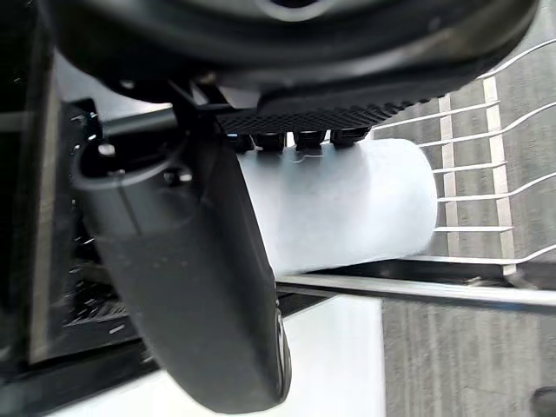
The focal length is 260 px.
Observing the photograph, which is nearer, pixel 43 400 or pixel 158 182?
pixel 158 182

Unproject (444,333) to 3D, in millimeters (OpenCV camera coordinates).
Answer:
(330, 247, 536)

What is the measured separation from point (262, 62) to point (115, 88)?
27 mm

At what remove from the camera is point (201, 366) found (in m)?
0.067

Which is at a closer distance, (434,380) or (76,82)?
(76,82)

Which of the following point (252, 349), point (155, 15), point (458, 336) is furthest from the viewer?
point (458, 336)

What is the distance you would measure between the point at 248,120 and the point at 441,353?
65.1 cm

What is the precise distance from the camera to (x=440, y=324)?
1.778 feet

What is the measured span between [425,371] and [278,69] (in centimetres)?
68.6

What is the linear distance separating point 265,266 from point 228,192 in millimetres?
28

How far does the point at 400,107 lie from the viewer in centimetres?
6.5

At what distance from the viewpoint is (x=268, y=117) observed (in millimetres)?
72

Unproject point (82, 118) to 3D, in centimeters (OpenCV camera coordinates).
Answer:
(-10.1, -4.7, 13.0)

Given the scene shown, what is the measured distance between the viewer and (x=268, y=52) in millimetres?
44

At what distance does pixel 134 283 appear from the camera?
0.053 metres

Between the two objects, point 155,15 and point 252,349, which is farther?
point 252,349

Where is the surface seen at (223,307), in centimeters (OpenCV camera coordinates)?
(-1.4, 2.2, 6.0)

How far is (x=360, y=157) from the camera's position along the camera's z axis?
123 mm

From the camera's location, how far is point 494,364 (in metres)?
0.486

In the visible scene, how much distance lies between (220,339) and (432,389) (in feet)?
2.183

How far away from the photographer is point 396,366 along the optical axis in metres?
0.582

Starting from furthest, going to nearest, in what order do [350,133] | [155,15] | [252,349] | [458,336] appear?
1. [458,336]
2. [350,133]
3. [252,349]
4. [155,15]

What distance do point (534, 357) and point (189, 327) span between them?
0.656 meters
